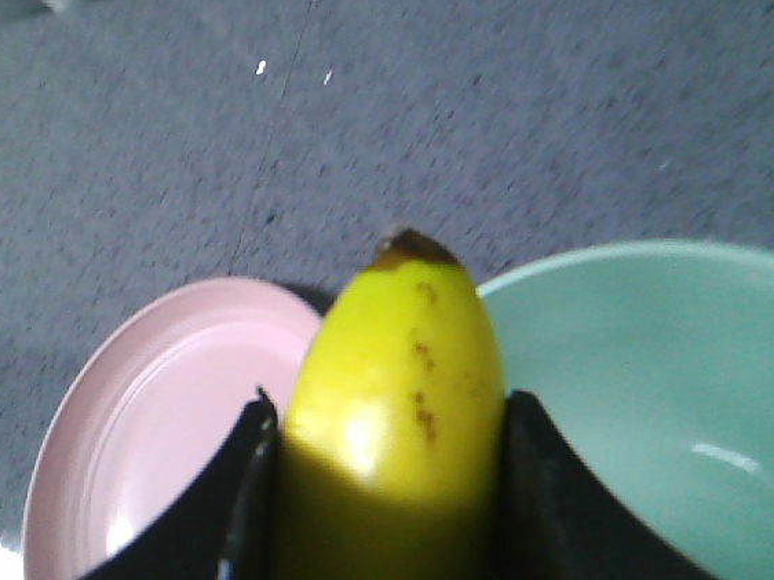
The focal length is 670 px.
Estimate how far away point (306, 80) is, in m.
0.43
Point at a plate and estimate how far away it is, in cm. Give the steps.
Pixel: (146, 412)
Opposite edges: (23, 520), (290, 292)
Apparent size = √((290 - 23)² + (520 - 292)²) = 351 px
Actual size ≈ 18.2 cm
Distance = focal length × actual size / apparent size = 670 × 18.2 / 351 = 34.7 cm
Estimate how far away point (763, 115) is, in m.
0.29
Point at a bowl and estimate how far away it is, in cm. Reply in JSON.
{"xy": [654, 349], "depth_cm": 22.5}
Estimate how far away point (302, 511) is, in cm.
8.0
